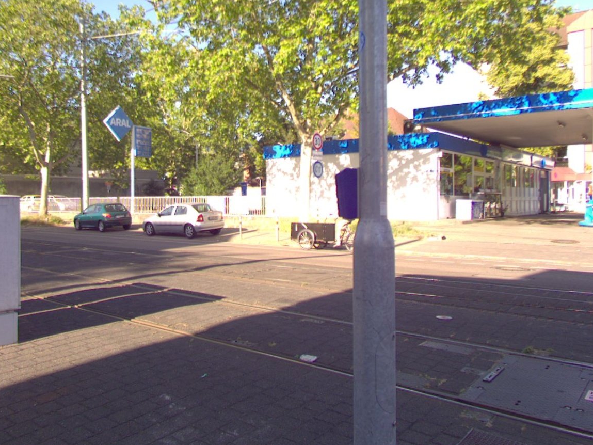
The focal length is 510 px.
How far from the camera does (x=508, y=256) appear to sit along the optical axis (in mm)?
14408

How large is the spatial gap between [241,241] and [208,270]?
993cm

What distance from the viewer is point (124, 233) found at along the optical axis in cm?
2497

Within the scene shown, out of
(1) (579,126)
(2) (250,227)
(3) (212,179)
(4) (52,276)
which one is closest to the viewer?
(4) (52,276)

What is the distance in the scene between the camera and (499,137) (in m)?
29.8

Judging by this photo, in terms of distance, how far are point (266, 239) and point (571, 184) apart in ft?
145

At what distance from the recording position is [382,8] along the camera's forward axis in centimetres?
194

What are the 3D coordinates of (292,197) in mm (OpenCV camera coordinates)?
(-236, -1316, 27955)

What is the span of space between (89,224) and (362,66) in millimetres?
25916

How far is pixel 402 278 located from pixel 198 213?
13.3m

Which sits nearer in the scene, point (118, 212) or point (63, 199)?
point (118, 212)

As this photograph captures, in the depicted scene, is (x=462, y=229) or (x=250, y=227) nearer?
(x=462, y=229)

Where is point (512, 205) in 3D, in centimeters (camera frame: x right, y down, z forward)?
(1113, -91, 2844)

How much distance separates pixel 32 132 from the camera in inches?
1140

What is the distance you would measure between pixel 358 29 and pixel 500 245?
16.0 meters

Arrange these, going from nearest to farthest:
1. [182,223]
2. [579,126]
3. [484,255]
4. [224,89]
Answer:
[484,255], [224,89], [182,223], [579,126]

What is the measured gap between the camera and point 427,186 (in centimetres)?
2380

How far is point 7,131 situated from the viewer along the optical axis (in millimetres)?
29550

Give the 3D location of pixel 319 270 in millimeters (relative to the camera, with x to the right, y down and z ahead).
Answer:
(410, 876, 9899)

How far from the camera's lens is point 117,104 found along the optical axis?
109 feet

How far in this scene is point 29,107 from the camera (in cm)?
3391

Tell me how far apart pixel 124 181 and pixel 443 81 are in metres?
36.8

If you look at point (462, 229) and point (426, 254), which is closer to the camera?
point (426, 254)
